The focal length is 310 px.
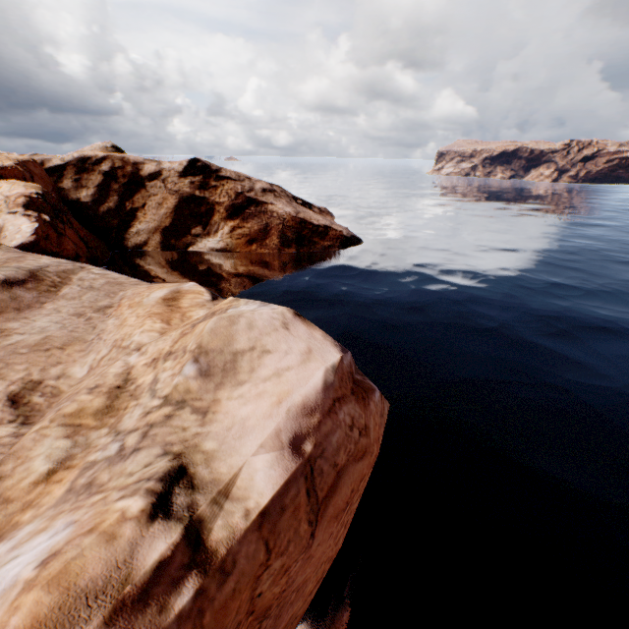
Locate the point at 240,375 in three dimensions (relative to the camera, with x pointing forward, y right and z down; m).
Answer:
(5.23, -1.23, 1.02)

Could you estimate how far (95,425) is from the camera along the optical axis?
505 centimetres

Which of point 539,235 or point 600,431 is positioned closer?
point 600,431

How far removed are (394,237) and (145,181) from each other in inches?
1252

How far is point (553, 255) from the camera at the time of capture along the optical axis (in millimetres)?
37625

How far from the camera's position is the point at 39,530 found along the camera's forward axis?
133 inches

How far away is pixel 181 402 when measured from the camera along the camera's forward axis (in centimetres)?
500

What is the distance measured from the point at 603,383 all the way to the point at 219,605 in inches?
842

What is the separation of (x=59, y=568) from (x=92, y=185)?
43227 mm

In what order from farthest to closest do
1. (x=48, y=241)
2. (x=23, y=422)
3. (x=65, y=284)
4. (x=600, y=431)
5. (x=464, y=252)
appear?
(x=464, y=252), (x=48, y=241), (x=600, y=431), (x=65, y=284), (x=23, y=422)

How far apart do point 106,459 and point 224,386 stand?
1.79m

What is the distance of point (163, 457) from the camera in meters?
4.08

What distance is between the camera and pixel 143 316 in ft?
25.8

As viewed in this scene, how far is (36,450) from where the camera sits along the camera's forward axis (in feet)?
15.1

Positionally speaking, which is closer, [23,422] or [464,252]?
[23,422]

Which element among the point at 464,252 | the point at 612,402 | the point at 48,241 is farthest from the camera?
the point at 464,252

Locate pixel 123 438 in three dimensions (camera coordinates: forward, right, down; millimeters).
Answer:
(4598, -2795, 1818)

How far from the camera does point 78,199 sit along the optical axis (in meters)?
35.2

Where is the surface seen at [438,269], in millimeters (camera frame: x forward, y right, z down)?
(32344, 12786, -4599)

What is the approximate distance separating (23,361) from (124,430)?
4258mm

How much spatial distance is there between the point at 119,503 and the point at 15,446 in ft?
9.02

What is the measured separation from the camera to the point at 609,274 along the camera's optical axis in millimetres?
31938

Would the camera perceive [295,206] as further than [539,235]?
No
